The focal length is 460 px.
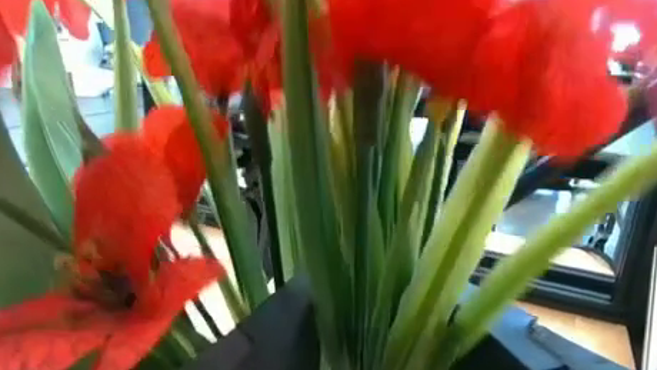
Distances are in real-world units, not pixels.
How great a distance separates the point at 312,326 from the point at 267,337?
0.019 meters

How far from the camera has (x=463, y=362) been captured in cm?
7.8

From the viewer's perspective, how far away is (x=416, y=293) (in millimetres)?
89

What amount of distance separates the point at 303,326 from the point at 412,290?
0.079 feet

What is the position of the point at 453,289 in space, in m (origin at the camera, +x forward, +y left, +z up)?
(0.087, -0.024, -0.020)

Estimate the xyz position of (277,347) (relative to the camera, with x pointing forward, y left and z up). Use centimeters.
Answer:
(6.6, 0.7, -2.4)

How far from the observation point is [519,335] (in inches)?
2.70

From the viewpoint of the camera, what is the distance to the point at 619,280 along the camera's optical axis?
1.467 feet

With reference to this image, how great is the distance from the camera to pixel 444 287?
0.283ft

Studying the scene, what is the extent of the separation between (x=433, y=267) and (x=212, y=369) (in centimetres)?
4.5

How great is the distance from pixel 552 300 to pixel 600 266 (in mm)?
82

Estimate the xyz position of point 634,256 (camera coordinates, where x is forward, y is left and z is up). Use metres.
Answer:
(0.431, -0.288, -0.067)

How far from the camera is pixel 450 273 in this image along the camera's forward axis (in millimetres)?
86

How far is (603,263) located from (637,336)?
0.337ft

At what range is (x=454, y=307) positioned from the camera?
82 mm

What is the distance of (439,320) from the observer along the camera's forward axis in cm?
8.7

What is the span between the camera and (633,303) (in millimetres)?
444

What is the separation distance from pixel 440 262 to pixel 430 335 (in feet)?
0.050
